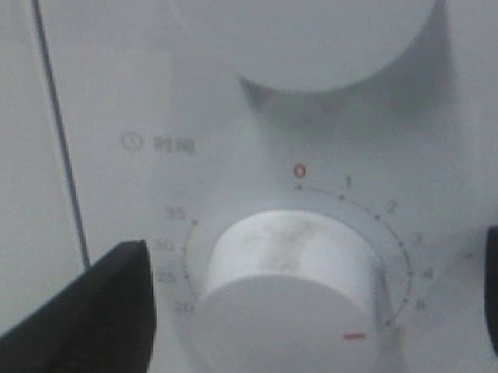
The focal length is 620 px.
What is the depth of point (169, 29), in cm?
10.6
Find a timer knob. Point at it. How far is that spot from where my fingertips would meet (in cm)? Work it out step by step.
Where the fingertips would meet: pixel (313, 274), depth ≈ 12.0 cm
Timer knob: pixel (289, 300), depth ≈ 11.4 cm
Ahead = object depth − fingertip depth = 11.4 − 12.0 = -0.6 cm
Right of the fingertips ≈ -0.4 cm
Down from the fingertips ≈ 0.3 cm
Total distance = √(ahead² + right² + down²) = √((-0.6)² + (-0.4)² + 0.3²) = 0.8 cm
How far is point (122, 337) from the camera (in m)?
0.102
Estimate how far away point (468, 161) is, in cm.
11.4
